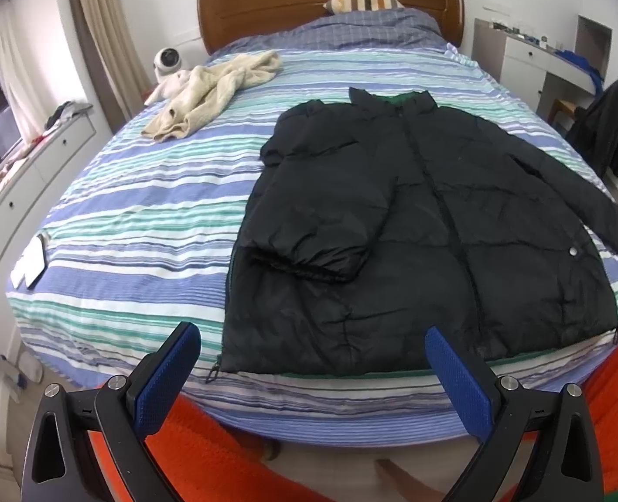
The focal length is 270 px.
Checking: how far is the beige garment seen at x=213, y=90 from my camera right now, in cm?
Around 68.1 centimetres

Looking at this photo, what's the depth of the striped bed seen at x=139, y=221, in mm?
Around 384 millimetres

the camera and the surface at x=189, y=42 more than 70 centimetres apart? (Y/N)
Y

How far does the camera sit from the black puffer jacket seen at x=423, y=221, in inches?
Around 11.1 inches

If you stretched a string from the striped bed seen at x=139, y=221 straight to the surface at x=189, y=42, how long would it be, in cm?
Around 193.3 centimetres

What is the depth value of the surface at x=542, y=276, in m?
Around 0.204 metres

